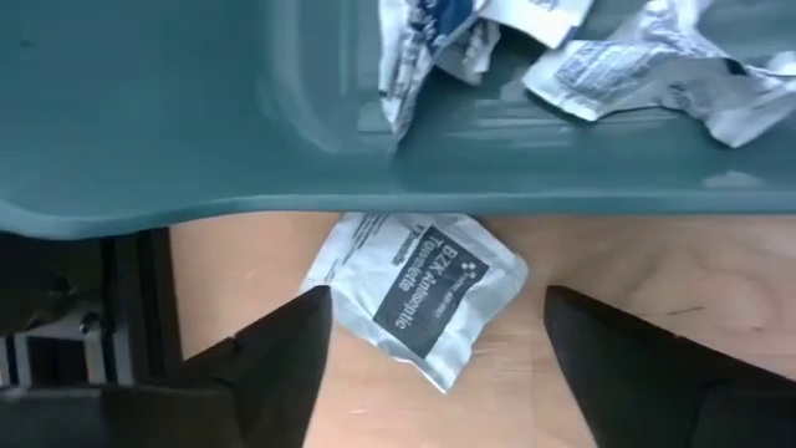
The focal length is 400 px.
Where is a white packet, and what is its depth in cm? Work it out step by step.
Location: (421, 274)
Opposite edges: (338, 221), (483, 326)
Size in pixels = √((483 - 338)² + (326 - 221)²) = 179 px
Physical size ≈ 5.0 cm
Distance from the camera = focal length · physical size / size in pixels = 400 · 5.0 / 179 = 11.2 cm
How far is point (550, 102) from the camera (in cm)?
8.7
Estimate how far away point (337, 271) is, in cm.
11.7
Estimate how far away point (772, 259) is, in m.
0.084
